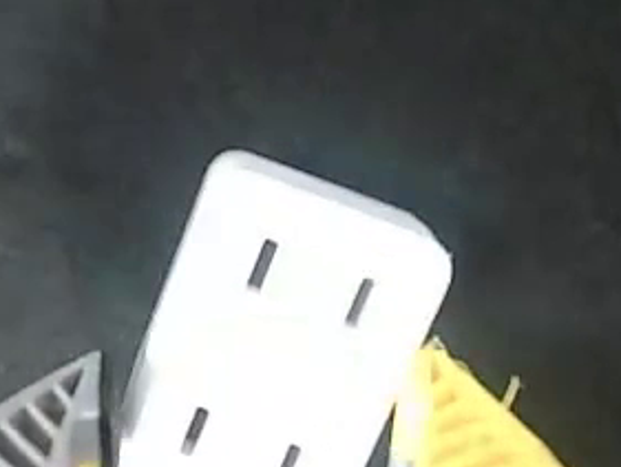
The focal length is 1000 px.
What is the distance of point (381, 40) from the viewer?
0.441 ft

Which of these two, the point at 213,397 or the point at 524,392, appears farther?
the point at 524,392

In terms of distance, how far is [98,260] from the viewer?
0.138 meters

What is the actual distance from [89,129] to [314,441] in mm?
51

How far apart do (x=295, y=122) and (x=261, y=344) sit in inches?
1.26

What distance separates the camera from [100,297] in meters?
0.139

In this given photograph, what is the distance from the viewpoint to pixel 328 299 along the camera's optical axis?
0.121 meters

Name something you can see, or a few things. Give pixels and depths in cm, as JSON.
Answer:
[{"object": "white outlet socket", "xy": [279, 372], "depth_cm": 12.2}]

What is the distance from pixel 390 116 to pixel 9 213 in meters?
0.053

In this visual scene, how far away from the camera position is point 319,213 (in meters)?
0.118

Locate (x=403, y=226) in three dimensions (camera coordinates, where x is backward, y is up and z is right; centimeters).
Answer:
(-11.9, 0.1, 1.1)

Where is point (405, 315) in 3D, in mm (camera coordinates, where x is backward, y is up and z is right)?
(-122, -10, 11)

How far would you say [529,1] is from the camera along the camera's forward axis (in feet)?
0.443

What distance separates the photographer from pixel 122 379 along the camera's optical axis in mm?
142

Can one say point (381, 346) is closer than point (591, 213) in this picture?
Yes

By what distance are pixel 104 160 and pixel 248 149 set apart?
0.77 inches

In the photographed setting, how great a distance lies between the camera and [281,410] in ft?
0.404

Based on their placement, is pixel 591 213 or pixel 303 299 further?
pixel 591 213
